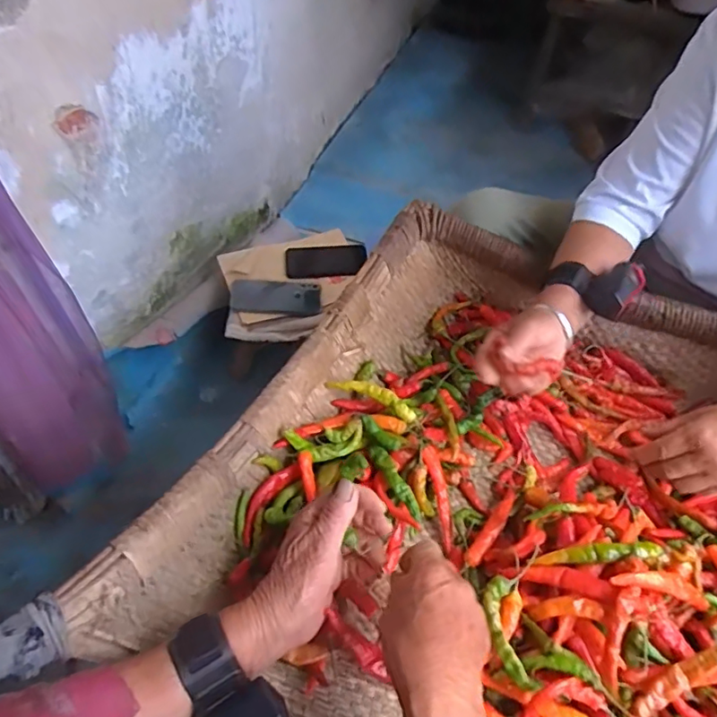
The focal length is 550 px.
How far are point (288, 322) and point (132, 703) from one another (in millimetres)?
720

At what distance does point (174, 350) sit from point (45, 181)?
18.24 inches

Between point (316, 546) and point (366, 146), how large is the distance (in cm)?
155.3

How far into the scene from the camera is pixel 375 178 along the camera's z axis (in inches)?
65.34

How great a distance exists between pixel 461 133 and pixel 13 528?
1.667 m

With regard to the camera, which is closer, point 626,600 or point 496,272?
point 626,600

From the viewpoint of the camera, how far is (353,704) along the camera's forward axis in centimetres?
42.7

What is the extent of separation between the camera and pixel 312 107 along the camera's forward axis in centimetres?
153.1

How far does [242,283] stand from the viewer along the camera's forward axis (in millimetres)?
1058

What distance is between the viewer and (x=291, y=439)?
1.772 feet

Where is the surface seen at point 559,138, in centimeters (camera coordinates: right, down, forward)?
(62.8, -68.6, 172.1)

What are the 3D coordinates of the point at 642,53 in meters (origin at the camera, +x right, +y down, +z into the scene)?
(0.799, -0.859, 1.554)

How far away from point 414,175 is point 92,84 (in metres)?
1.098

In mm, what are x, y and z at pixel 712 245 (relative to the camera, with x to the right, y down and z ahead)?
(428, -137, 668)

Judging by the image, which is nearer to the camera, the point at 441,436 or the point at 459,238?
the point at 441,436

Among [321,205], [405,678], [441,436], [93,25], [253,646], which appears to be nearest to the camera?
[405,678]

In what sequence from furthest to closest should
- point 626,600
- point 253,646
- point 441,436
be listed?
point 441,436, point 626,600, point 253,646

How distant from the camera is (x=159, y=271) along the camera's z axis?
3.333 ft

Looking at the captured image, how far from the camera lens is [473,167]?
5.555 ft

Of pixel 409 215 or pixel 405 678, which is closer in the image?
pixel 405 678

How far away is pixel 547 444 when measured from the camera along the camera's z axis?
655mm

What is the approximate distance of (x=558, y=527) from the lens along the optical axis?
0.508m

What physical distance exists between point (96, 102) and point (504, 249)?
58.5 centimetres
